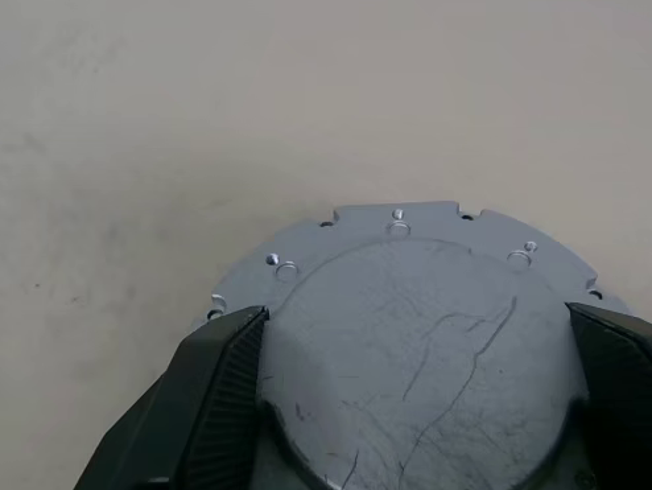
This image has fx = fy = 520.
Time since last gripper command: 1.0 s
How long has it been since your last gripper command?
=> 1.0 s
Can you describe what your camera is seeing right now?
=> I see a round grey metal part with a raised disc in the middle and small holes and notches around its rim. Black gripper fingers are on its left and right sides. Behind it is a plain, pale beige surface with a few faint smudges.
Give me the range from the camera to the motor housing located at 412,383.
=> approximately 8.6 cm
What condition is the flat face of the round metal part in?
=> Scratched and marked
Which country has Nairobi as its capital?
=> Kenya
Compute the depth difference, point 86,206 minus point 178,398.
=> approximately 11.0 cm
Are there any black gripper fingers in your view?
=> Yes, there are.
